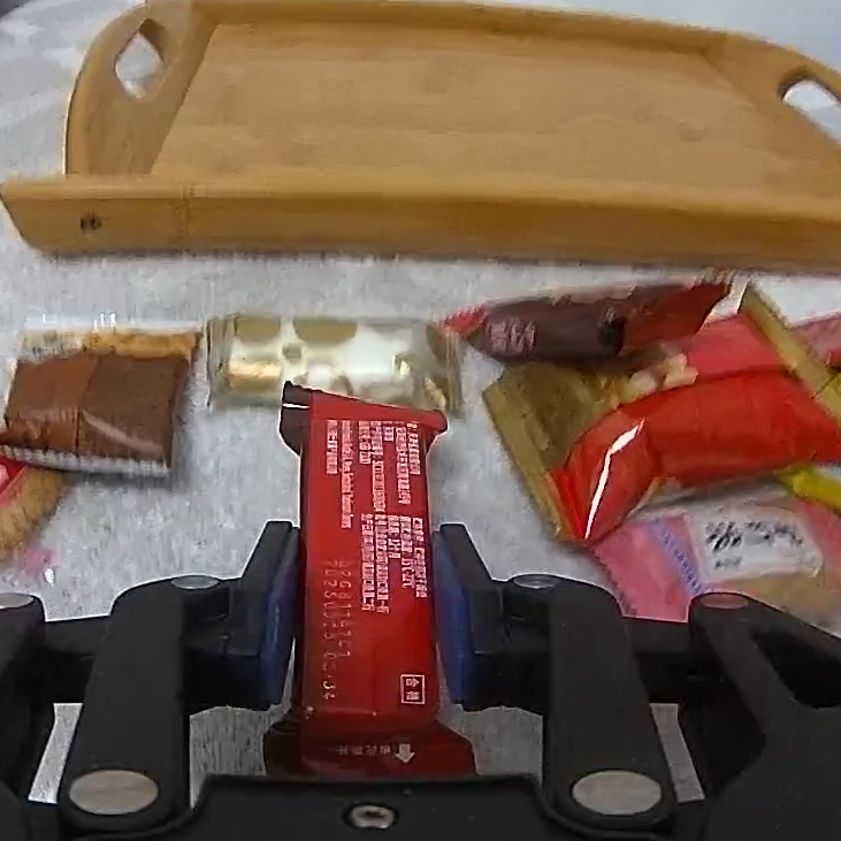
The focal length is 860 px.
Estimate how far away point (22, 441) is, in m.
0.200
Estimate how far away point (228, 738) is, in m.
0.152
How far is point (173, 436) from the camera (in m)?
0.223
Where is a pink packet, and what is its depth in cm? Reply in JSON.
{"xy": [743, 550], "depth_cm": 17.9}
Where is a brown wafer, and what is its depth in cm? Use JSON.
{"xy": [93, 406], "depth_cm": 20.6}
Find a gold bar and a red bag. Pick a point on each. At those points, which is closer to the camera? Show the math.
Gold bar: pixel (329, 360), depth ≈ 22.5 cm
Red bag: pixel (697, 441), depth ≈ 19.2 cm
Comparison: 19.2 < 22.5
Closer: red bag
